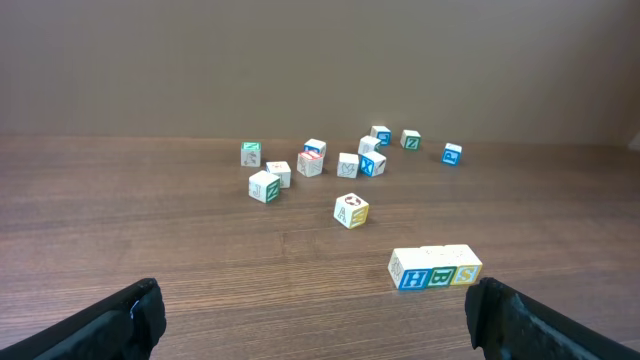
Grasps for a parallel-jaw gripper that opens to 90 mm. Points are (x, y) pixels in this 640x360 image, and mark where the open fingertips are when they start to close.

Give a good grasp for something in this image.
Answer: [[331, 168], [361, 172]]

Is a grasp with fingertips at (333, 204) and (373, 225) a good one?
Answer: Yes

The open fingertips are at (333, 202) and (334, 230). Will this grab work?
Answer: No

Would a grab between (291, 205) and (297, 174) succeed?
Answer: No

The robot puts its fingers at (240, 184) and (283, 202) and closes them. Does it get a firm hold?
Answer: Yes

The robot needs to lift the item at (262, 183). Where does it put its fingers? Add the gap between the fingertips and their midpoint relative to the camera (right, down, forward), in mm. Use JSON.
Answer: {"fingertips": [[250, 174], [295, 195]], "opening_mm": 85, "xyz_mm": [-70, 5, 464]}

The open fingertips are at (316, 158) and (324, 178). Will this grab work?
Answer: Yes

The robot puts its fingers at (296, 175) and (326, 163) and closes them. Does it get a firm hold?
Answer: Yes

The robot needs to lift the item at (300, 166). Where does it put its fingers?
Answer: [[290, 166], [327, 170]]

